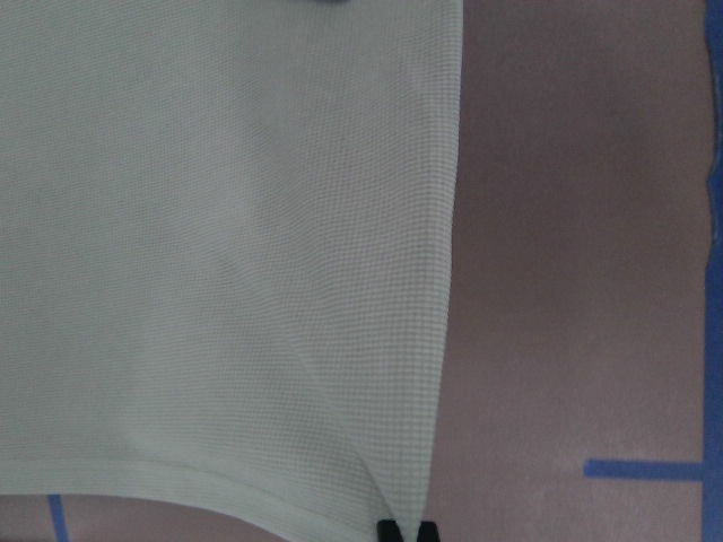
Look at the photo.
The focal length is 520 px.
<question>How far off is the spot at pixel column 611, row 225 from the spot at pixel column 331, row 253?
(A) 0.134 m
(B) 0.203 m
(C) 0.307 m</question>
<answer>A</answer>
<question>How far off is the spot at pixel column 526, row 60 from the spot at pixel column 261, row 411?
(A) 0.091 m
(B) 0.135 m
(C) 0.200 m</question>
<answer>C</answer>
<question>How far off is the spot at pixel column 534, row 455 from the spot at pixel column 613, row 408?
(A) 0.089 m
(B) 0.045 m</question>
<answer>B</answer>
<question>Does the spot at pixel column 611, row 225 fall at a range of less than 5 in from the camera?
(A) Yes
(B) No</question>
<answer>B</answer>
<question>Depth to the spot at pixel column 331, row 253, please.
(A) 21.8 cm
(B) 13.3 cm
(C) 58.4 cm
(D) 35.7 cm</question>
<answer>A</answer>
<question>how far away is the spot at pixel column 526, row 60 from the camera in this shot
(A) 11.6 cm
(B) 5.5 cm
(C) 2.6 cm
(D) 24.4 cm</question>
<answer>D</answer>
